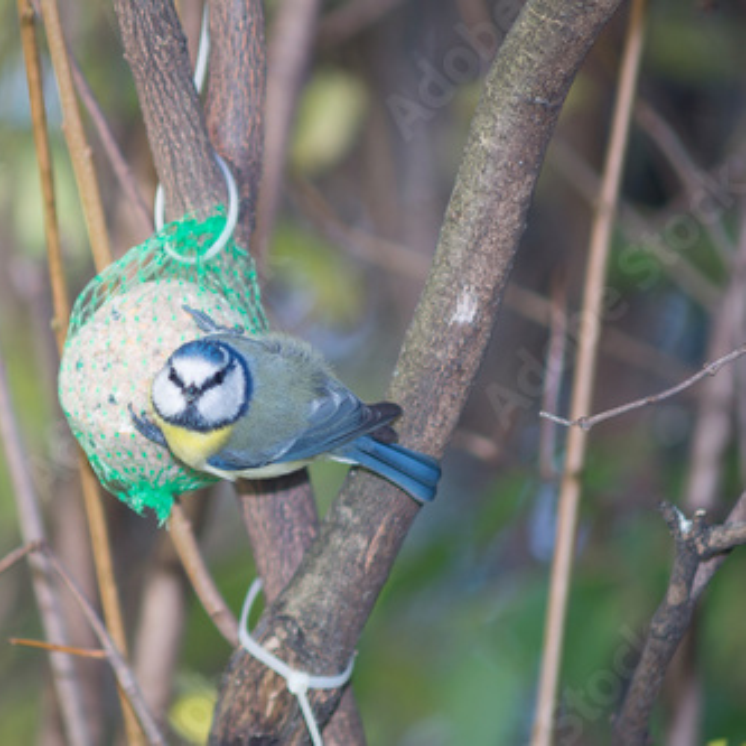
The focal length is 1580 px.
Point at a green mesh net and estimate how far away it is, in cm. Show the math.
Position in the image: (142, 346)
Endpoints: (101, 482), (218, 209)
Size in the image = sqrt((218 - 101)**2 + (482 - 209)**2) = 297 px
Real size ~ 8.7 cm
Distance from the camera = focal length * real size / size in the image = 1580 * 8.7 / 297 = 46.3 cm
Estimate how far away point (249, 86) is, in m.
0.463
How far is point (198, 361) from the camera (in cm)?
43.5
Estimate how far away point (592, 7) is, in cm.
38.5
